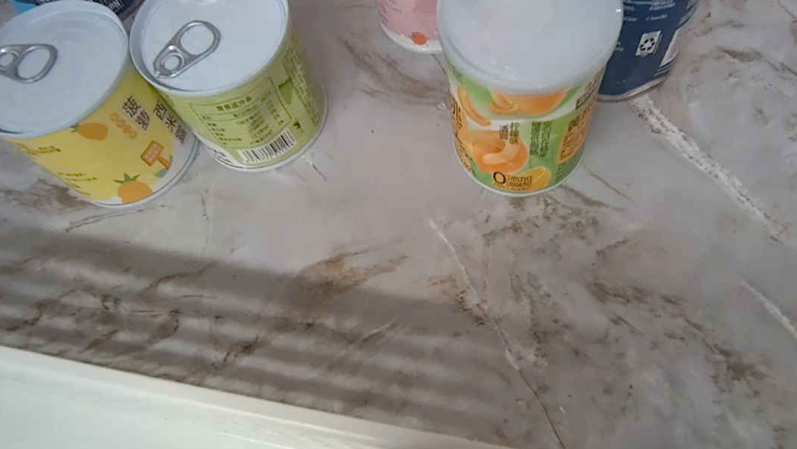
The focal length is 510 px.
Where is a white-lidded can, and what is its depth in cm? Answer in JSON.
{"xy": [215, 47], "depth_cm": 23.6}
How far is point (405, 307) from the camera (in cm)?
25.2
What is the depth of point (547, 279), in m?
0.254
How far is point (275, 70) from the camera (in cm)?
24.0
